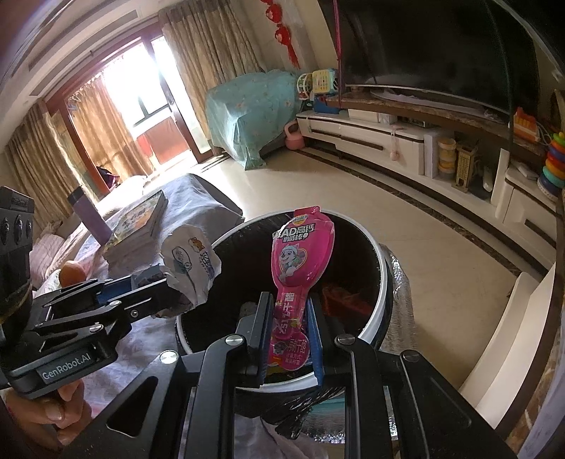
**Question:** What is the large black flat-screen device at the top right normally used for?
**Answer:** Watching TV

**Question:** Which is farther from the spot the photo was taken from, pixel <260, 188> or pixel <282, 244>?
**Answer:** pixel <260, 188>

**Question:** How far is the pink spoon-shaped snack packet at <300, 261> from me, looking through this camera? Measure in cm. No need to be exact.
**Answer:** 12 centimetres

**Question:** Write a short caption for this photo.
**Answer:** Gripper holding a pink packet over a bin

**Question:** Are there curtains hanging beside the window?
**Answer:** Yes, there are

